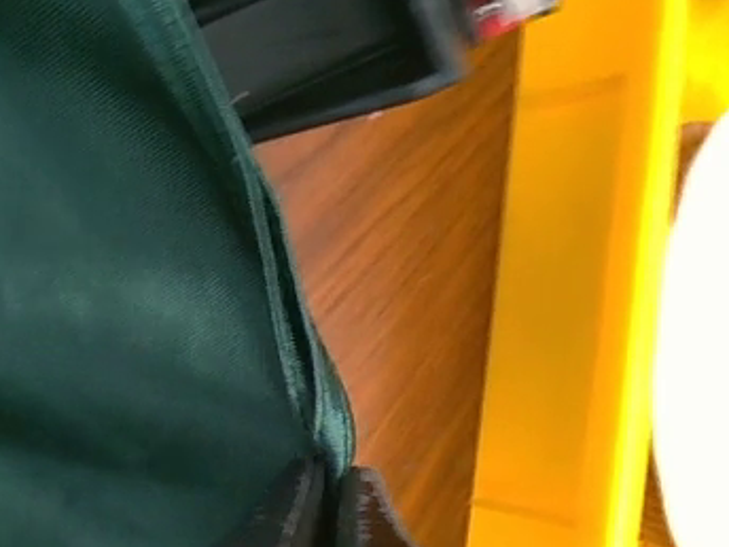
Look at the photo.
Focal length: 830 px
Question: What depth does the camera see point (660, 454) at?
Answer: 0.231 metres

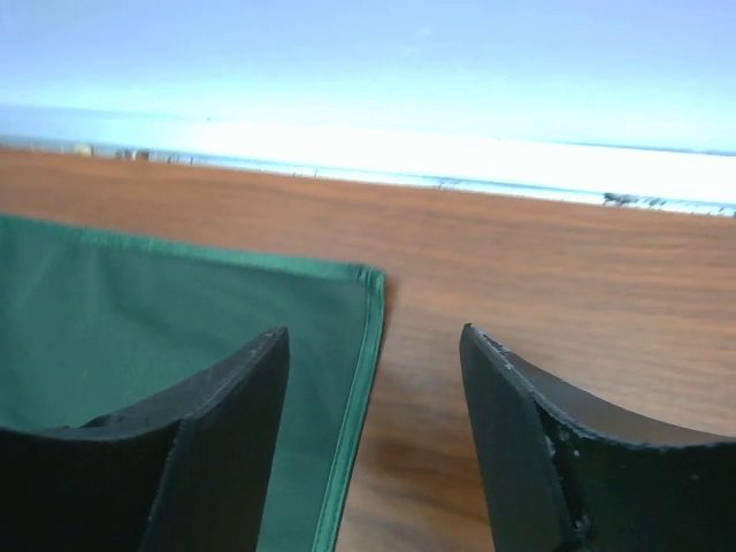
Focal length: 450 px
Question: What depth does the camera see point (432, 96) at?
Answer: 0.203 metres

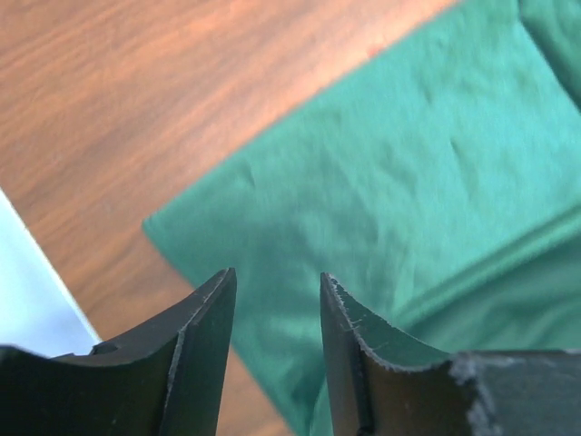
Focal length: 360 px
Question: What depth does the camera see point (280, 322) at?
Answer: 0.222 metres

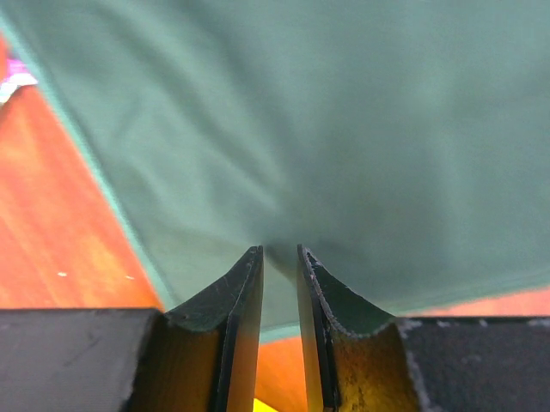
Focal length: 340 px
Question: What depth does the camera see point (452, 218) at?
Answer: 0.143 metres

